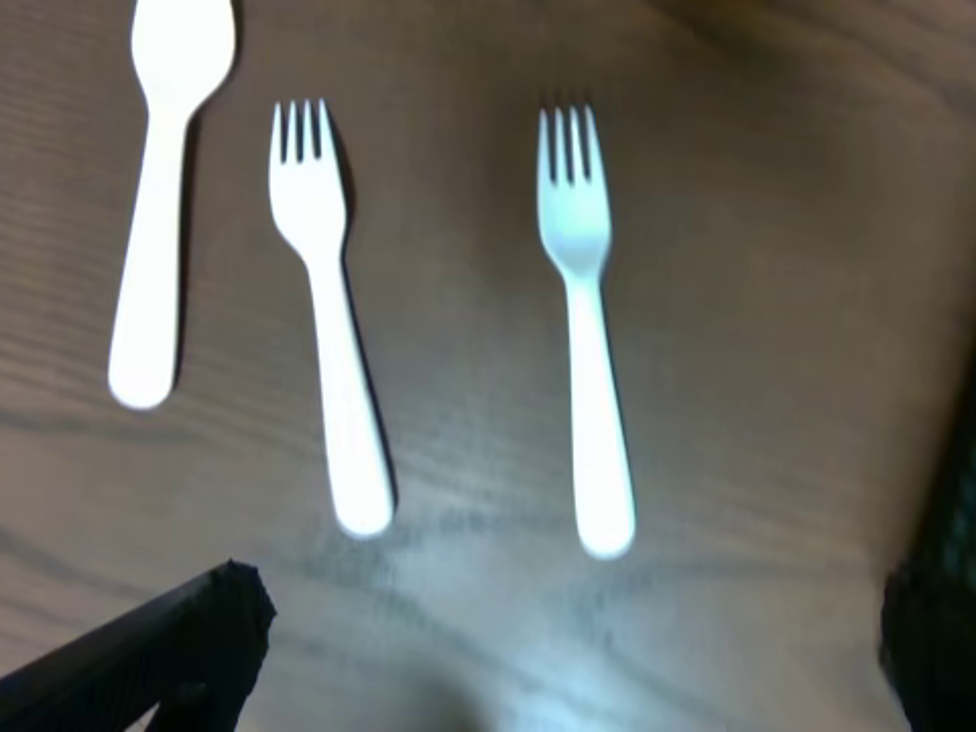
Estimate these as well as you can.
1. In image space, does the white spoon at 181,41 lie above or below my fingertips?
above
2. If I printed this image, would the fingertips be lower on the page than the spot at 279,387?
yes
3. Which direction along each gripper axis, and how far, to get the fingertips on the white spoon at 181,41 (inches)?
left by 5.2 / up by 2.9 / forward by 7.1
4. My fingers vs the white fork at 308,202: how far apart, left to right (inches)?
left by 3.6
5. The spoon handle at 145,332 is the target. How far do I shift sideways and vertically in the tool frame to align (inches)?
left by 6.0 / down by 0.8
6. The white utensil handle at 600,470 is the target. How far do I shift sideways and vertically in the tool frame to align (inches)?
right by 0.5 / down by 2.9
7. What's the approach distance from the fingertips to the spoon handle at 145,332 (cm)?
14.8
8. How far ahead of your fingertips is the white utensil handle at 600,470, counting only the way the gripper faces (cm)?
13.8
